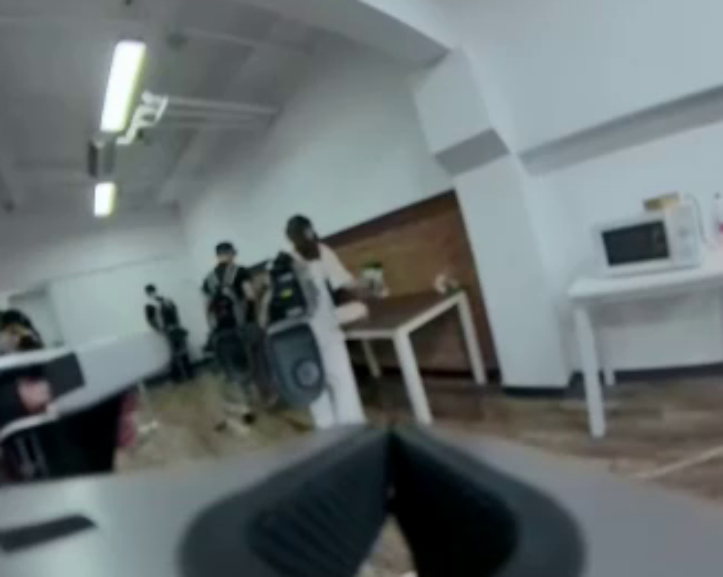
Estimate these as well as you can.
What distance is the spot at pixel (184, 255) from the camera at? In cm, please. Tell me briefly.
It's 554 centimetres away.
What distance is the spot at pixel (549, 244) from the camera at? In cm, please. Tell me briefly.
It's 170 centimetres away.
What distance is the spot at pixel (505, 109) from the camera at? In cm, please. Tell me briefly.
It's 154 centimetres away.
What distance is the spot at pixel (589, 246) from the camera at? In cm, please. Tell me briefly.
It's 157 centimetres away.
